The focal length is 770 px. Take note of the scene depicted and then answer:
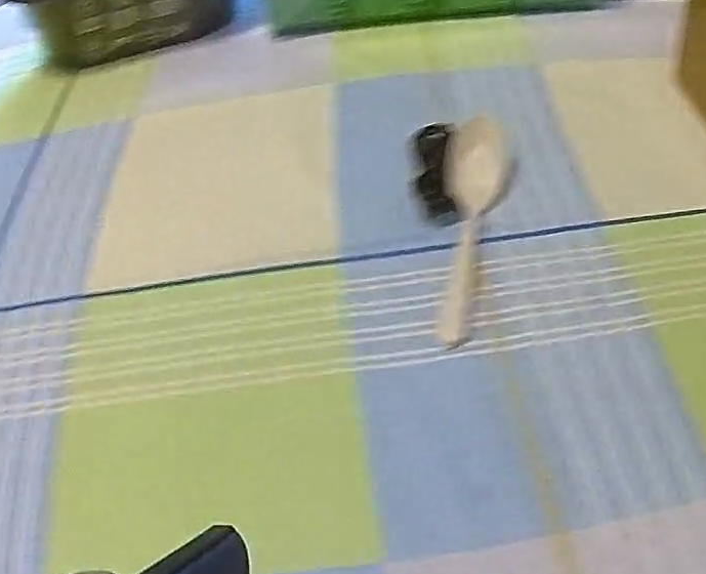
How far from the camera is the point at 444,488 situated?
304mm

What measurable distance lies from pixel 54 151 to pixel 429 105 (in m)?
0.26

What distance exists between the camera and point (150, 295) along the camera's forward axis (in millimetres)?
403

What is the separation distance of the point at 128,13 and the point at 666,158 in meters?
0.41

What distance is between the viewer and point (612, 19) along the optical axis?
563mm

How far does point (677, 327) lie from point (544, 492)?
11.6 centimetres

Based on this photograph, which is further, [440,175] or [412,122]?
[412,122]

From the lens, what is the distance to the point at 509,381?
1.110 ft

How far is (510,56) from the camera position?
532 millimetres

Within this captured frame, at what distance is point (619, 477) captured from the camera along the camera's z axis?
0.972 ft

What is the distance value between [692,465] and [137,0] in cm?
49.9

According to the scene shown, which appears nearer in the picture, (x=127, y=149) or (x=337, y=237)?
(x=337, y=237)

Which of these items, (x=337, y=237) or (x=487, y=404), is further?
(x=337, y=237)

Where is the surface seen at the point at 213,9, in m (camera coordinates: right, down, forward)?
(-0.118, -0.222, 0.583)

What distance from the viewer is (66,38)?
1.838 ft

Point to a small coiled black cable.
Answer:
(429, 170)

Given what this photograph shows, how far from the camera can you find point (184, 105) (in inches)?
20.79

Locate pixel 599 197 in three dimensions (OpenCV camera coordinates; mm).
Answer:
(139, -53, 420)

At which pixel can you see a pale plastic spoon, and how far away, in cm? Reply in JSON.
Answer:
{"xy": [470, 220], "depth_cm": 40.8}
